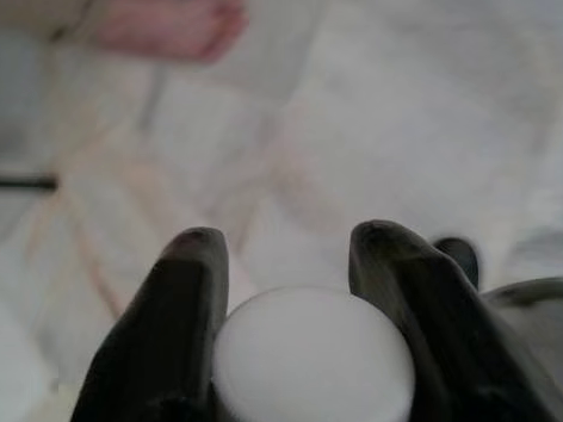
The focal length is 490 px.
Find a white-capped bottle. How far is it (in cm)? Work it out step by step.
Pixel: (311, 386)
Edges: (215, 390), (413, 390)
Size in pixels = 413 − 215 = 198 px
Physical size ≈ 2.6 cm
Depth = focal length × physical size / size in pixels = 490 × 2.6 / 198 = 6.4 cm
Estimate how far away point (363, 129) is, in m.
0.644
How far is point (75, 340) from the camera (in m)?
0.716
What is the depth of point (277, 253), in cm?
64.6
